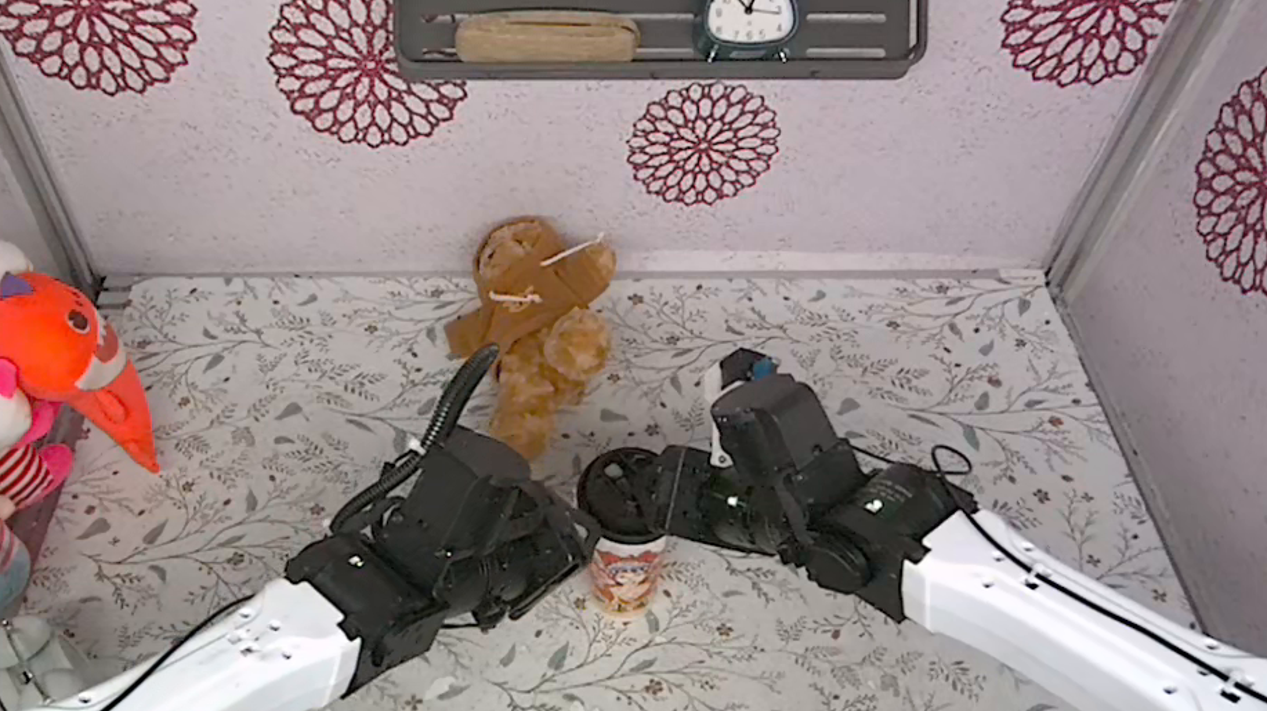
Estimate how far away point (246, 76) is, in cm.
107.1
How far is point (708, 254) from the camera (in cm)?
126.6
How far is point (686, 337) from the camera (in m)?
1.187
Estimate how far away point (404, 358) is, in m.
1.167
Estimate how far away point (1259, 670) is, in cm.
46.3
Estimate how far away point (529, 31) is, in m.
0.901
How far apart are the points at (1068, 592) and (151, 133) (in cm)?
98.2
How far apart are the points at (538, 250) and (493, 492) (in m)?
0.542
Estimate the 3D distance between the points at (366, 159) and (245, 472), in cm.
37.3
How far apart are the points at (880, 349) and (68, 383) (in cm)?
85.6
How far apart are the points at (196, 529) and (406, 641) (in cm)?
49.1
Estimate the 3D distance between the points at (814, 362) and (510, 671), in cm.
50.1
